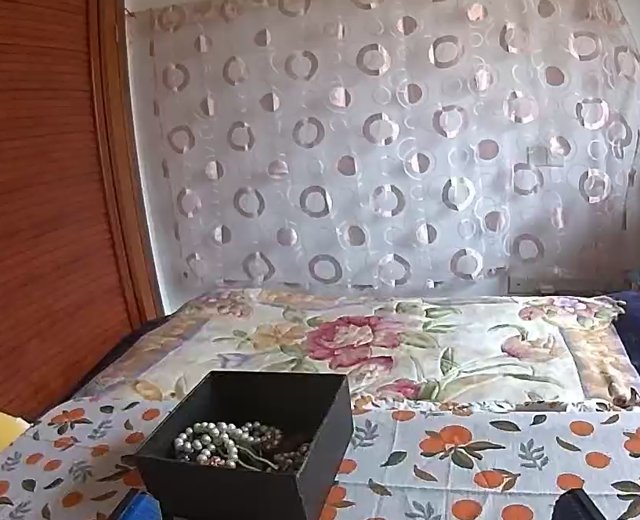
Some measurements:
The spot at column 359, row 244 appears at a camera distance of two hundred twenty-five centimetres.
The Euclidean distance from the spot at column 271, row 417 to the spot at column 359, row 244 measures one hundred eighty-seven centimetres.
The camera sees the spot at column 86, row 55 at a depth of one hundred twenty-five centimetres.
